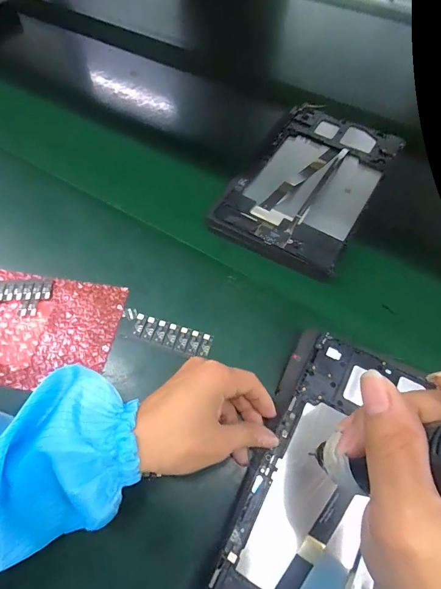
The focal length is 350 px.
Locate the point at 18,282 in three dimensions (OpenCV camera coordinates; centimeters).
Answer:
(-21.8, -1.3, 37.5)

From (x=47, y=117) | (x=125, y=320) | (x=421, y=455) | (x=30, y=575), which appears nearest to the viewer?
(x=421, y=455)

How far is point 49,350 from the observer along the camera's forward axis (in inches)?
13.56

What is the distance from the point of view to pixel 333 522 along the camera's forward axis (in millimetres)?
257

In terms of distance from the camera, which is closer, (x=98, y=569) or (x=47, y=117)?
(x=98, y=569)

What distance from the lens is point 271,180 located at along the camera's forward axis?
0.423m

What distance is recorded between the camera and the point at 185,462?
9.20 inches

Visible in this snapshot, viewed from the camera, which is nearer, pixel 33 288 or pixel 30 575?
pixel 30 575

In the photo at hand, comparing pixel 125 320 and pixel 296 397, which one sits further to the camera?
pixel 125 320

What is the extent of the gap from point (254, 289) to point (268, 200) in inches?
4.50

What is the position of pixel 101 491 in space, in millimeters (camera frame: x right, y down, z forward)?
(-74, 122, 215)

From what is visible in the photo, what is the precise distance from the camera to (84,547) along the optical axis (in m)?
0.278

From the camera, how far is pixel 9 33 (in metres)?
0.660

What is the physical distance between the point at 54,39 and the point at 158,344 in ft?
2.278

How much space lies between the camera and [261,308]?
353mm

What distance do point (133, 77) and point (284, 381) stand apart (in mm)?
562

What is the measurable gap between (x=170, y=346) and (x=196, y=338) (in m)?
0.027

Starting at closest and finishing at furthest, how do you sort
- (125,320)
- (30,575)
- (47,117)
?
(30,575), (125,320), (47,117)

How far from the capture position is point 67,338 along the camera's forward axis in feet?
1.148

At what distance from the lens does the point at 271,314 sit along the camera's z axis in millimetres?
348

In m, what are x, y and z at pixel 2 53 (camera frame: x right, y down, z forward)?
(-0.434, -0.478, 0.691)

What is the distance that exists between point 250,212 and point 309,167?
10.7 cm

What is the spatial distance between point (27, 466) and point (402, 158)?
0.509m
